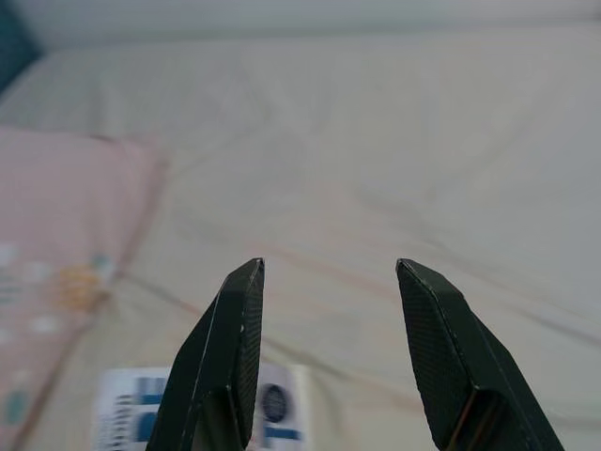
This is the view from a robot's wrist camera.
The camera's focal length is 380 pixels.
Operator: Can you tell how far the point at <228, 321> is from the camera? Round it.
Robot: Looking through the camera, the point at <228, 321> is about 3 inches away.
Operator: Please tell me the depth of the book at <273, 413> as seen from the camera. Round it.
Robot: The estimated depth of the book at <273, 413> from the camera is 14 inches.
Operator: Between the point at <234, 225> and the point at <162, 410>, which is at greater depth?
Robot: For the point at <234, 225> versus the point at <162, 410>, the deeper object is the point at <234, 225>.
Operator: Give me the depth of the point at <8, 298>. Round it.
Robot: The scene depth at the point at <8, 298> is 15 inches.
